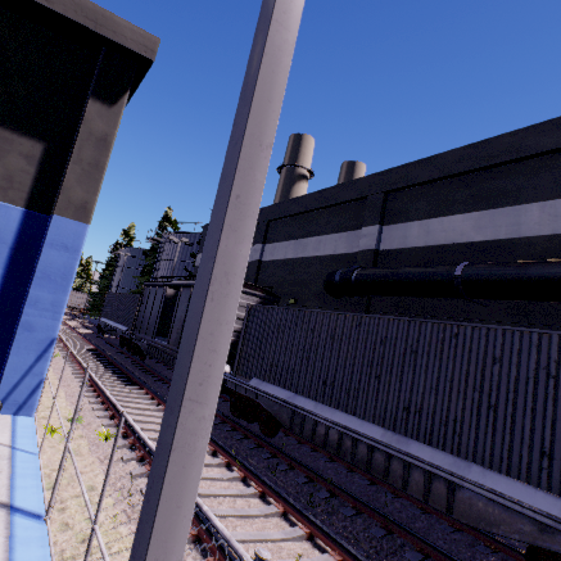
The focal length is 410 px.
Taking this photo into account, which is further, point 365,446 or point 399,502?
point 399,502

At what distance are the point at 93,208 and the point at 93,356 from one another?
553 inches

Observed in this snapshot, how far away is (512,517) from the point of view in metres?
6.96

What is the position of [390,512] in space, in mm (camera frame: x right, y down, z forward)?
(2300, 4974, 9550)

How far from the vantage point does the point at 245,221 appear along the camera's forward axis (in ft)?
6.55

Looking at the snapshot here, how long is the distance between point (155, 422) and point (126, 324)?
1817cm

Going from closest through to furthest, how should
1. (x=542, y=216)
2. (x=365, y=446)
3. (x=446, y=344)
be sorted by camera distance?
(x=446, y=344), (x=365, y=446), (x=542, y=216)

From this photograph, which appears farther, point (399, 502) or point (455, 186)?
point (455, 186)

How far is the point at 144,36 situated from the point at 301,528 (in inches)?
484

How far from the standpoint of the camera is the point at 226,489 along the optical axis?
8232 mm

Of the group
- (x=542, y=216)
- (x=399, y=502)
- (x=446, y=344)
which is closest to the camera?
(x=446, y=344)

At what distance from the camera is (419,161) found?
16.3 m

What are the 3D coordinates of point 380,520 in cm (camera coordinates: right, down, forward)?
(189, 467, 867)

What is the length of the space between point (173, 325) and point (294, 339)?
915 cm

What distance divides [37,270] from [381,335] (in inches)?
337

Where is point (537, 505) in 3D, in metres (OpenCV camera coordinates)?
(3.66, 3.23, 6.67)

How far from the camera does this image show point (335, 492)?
31.8 ft

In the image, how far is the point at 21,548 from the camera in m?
4.88

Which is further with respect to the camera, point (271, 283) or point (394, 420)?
point (271, 283)

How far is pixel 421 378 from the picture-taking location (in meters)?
8.81

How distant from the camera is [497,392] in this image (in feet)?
25.0

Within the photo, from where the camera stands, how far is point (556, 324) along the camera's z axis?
11657mm

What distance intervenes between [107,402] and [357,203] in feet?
43.3
